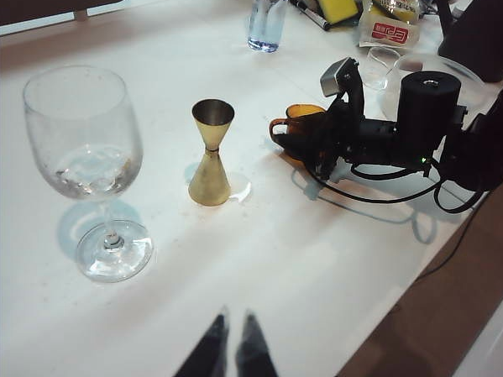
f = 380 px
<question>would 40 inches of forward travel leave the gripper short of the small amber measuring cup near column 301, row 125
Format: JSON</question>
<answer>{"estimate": false}</answer>
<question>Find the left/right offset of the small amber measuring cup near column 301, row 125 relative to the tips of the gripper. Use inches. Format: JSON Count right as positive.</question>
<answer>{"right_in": 1.7}</answer>
